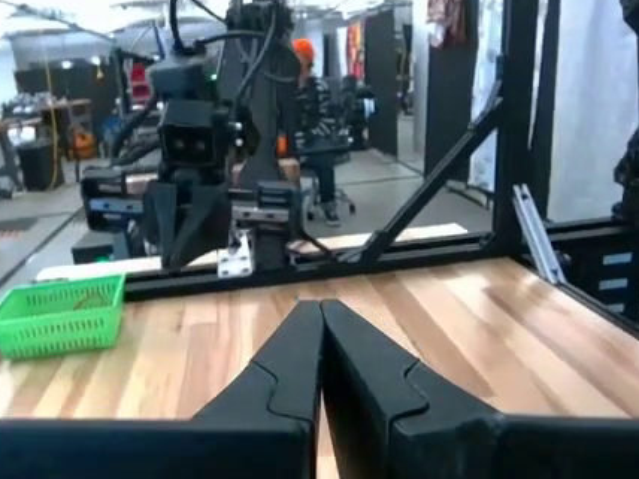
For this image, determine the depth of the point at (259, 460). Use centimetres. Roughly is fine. Somewhere near 3 centimetres.
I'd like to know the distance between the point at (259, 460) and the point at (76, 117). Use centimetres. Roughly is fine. roughly 522 centimetres
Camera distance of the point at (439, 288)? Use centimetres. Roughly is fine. The point at (439, 288) sits about 67 centimetres away.
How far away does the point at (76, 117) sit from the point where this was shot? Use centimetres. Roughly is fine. It's about 452 centimetres away.
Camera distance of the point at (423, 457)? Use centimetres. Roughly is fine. I'd estimate 5 centimetres.
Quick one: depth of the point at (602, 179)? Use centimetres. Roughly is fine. The camera is 266 centimetres from the point at (602, 179).
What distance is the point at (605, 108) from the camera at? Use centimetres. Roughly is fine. Estimated at 258 centimetres.
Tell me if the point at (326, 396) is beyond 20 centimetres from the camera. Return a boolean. False
